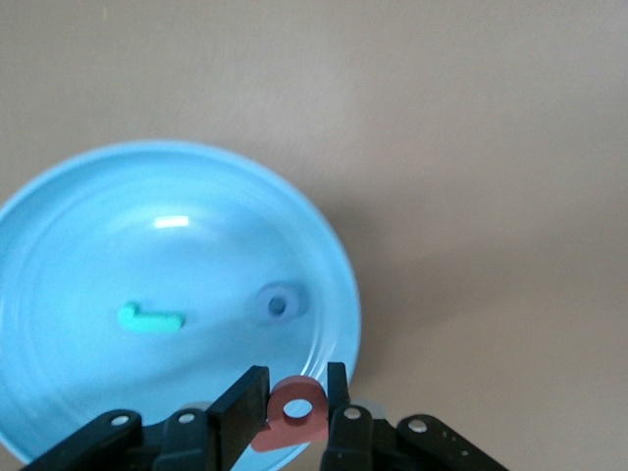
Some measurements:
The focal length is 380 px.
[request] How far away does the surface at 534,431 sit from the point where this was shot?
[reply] around 27.1 centimeters
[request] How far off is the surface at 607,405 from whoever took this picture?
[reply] around 27.8 centimeters
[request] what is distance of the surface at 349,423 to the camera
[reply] around 11.2 centimeters
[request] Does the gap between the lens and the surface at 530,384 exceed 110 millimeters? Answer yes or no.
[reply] yes
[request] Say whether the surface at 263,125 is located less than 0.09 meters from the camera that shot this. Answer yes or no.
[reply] no
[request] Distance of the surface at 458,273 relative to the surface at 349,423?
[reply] around 15.7 centimeters
